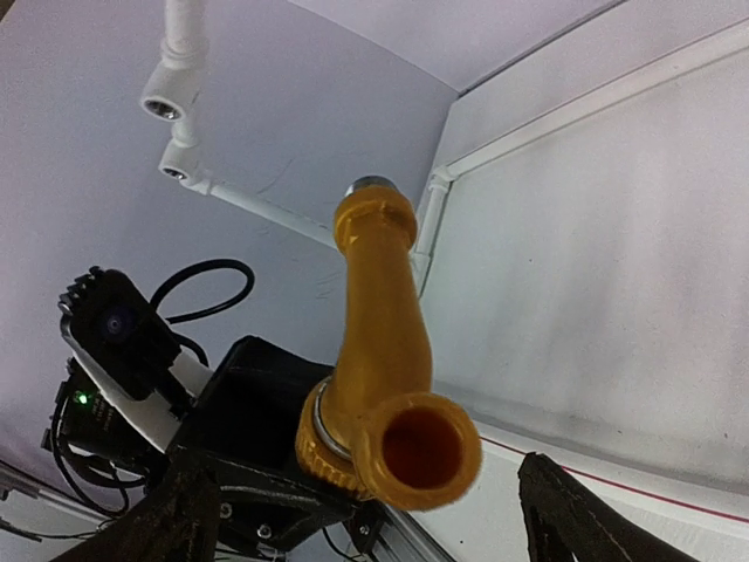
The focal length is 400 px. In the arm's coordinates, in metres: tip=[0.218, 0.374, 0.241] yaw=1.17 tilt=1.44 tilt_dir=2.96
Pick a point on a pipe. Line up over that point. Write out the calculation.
Pipe: pixel (380, 377)
Spot straight below the gripper: (698, 496)
Offset right in the picture ≈ 0.016 m, ignoring height (the point only appears left of the landing spot because of the viewpoint)
Offset up in the picture ≈ 0.022 m
Picture right, in the arm's axes = (cos(yaw), sin(yaw)) = (cos(1.17), sin(1.17)) = (0.390, 0.921)
Picture up, in the arm's axes = (-sin(yaw), cos(yaw)) = (-0.921, 0.390)
Move = offset right × picture right + offset up × picture up = 0.016 × (0.390, 0.921) + 0.022 × (-0.921, 0.390) = (-0.014, 0.023) m
Goal = tip + move = (0.218, 0.374) + (-0.014, 0.023) = (0.204, 0.397) m
Distance to move = √((-0.014)² + 0.023²) = 0.027 m
Already lined up (within 0.02 m)? 0.027 ≥ 0.02, so no
